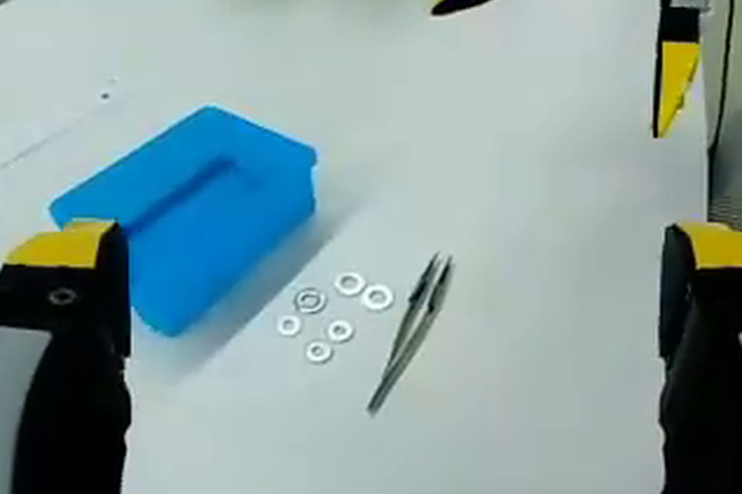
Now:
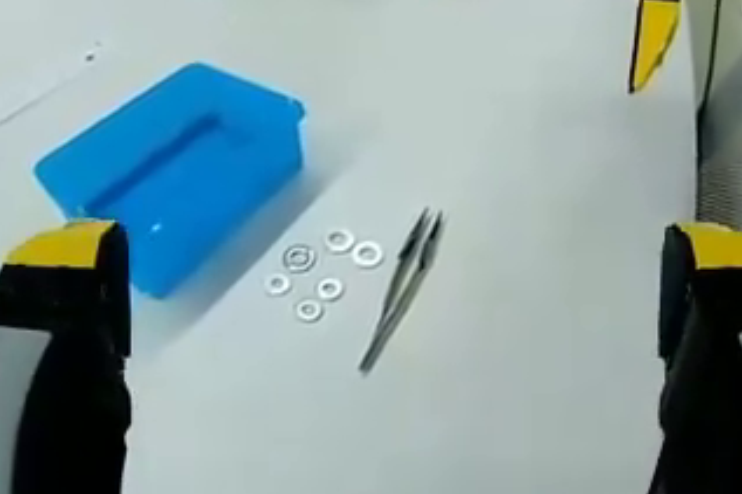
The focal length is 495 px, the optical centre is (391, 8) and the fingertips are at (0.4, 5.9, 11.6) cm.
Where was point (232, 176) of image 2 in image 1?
[245, 219]
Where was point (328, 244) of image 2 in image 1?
[339, 288]
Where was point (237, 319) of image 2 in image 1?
[248, 359]
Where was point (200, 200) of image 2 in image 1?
[212, 241]
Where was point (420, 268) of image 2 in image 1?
[429, 311]
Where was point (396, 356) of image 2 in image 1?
[405, 395]
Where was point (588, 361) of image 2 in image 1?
[593, 400]
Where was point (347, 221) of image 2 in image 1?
[358, 265]
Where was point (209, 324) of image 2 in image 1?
[221, 363]
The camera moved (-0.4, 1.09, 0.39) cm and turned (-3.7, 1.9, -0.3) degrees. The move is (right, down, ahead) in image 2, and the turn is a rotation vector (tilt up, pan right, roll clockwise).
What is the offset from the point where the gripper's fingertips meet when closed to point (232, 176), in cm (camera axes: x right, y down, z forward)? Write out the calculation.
In image 1: (245, 219)
Lens distortion: too large to triangulate
Estimated depth ≈ 27.8 cm
Right of the camera ≈ -9.6 cm
Down from the camera ≈ 10.3 cm
From the fingertips = (right, down, depth) - fingertips = (-9.6, 10.3, 27.8) - (0.4, 5.9, 11.6) = (-10.0, 4.4, 16.2) cm
Is that point where the fingertips would close? no
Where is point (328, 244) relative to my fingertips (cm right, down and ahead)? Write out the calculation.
In image 1: (339, 288)
Lens distortion: too large to triangulate
Estimated depth ≈ 27.9 cm
Right of the camera ≈ -3.8 cm
Down from the camera ≈ 14.6 cm
From the fingertips = (right, down, depth) - fingertips = (-3.8, 14.6, 27.9) - (0.4, 5.9, 11.6) = (-4.2, 8.7, 16.3) cm
Is that point where the fingertips would close? no
